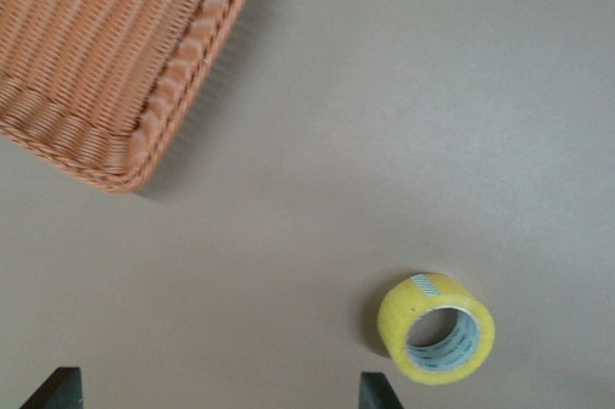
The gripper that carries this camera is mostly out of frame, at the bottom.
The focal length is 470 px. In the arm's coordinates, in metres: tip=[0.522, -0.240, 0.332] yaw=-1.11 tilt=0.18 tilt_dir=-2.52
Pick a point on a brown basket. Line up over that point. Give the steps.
Brown basket: pixel (72, 35)
Going straight down, the gripper lands at: (231, 194)
Gap right in the image ≈ -0.142 m
Gap up in the image ≈ 0.155 m
Image right, in the arm's axes = (cos(yaw), sin(yaw)) = (cos(-1.11), sin(-1.11)) = (0.445, -0.896)
Image up, in the arm's axes = (-sin(yaw), cos(yaw)) = (0.896, 0.445)
Move = gap right * image right + gap up * image up = -0.142 * (0.445, -0.896) + 0.155 * (0.896, 0.445) = (0.076, 0.196) m
New position = tip + move = (0.522, -0.240) + (0.076, 0.196) = (0.598, -0.044) m
Length of the move = sqrt(0.076^2 + 0.196^2) = 0.210 m
Already lined up (within 0.02 m)? 0.210 >= 0.02, so no
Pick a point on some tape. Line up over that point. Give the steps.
Tape: pixel (451, 359)
Going straight down, the gripper lands at: (231, 194)
Gap right in the image ≈ 0.236 m
Gap up in the image ≈ -0.185 m
Image right, in the arm's axes = (cos(yaw), sin(yaw)) = (cos(-1.11), sin(-1.11)) = (0.445, -0.896)
Image up, in the arm's axes = (-sin(yaw), cos(yaw)) = (0.896, 0.445)
Move = gap right * image right + gap up * image up = 0.236 * (0.445, -0.896) + (-0.185) * (0.896, 0.445) = (-0.061, -0.294) m
New position = tip + move = (0.522, -0.240) + (-0.061, -0.294) = (0.461, -0.534) m
Length of the move = sqrt((-0.061)^2 + (-0.294)^2) = 0.300 m
Already lined up (within 0.02 m)? 0.300 >= 0.02, so no
